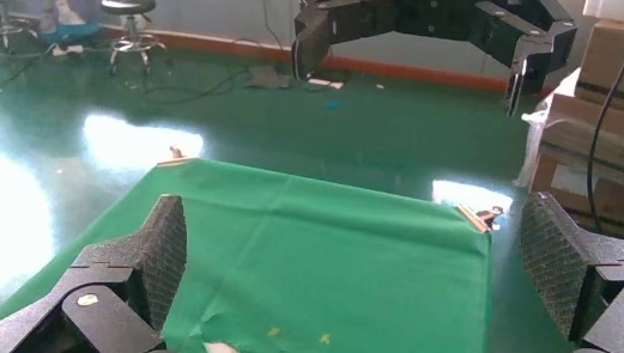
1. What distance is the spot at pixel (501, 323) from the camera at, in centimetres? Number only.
166
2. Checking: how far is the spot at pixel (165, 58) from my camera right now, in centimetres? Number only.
380
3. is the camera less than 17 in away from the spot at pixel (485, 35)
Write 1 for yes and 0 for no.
1
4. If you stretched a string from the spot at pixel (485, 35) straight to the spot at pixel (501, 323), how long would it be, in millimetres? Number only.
1565
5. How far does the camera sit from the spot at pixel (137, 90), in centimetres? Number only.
333
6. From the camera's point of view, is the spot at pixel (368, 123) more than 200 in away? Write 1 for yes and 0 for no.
0
